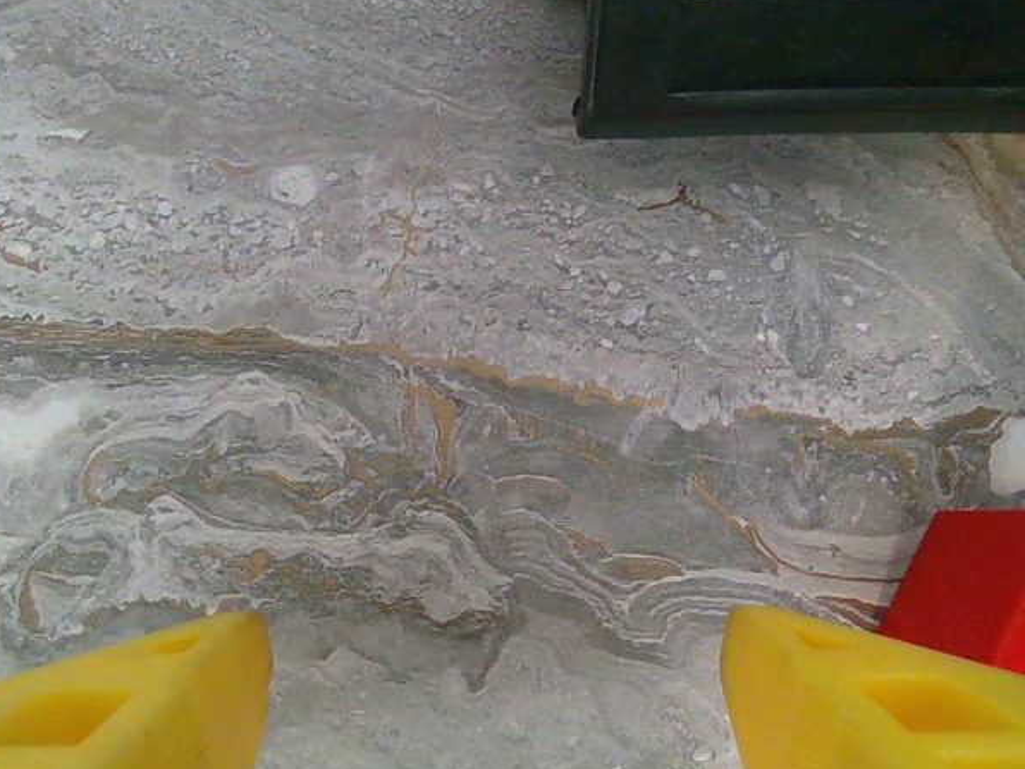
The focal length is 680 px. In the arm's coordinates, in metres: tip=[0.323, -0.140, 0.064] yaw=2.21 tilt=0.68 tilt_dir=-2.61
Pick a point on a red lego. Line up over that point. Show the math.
Red lego: pixel (958, 606)
Where the gripper would land: (473, 614)
Gap right in the image ~ 0.092 m
Gap up in the image ~ 0.003 m
Image right, in the arm's axes = (cos(yaw), sin(yaw)) = (cos(2.21), sin(2.21)) = (-0.597, 0.803)
Image up, in the arm's axes = (-sin(yaw), cos(yaw)) = (-0.803, -0.597)
Move = gap right * image right + gap up * image up = 0.092 * (-0.597, 0.803) + 0.003 * (-0.803, -0.597) = (-0.057, 0.072) m
Goal = tip + move = (0.323, -0.140) + (-0.057, 0.072) = (0.266, -0.068) m
Length of the move = sqrt((-0.057)**2 + 0.072**2) = 0.092 m
Lined up already (within 0.02 m)? 0.092 >= 0.02, so no
